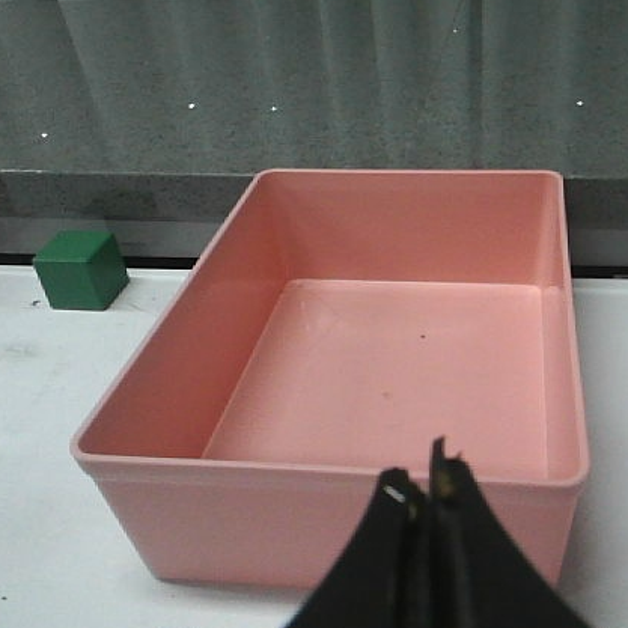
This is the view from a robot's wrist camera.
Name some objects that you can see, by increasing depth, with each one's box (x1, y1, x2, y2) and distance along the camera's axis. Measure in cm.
1. pink plastic bin: [72, 170, 589, 587], 59.5 cm
2. green block: [33, 230, 128, 310], 61.1 cm

